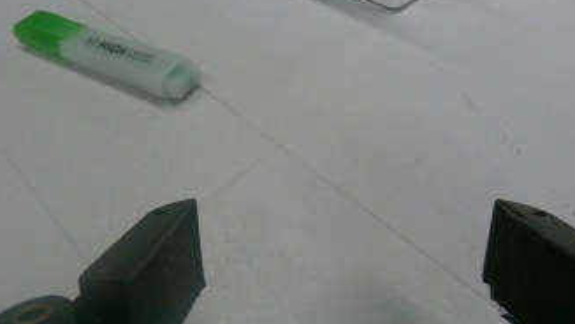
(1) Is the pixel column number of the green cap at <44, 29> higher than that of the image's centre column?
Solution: no
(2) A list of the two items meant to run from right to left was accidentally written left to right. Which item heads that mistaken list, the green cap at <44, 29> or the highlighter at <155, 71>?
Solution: the green cap
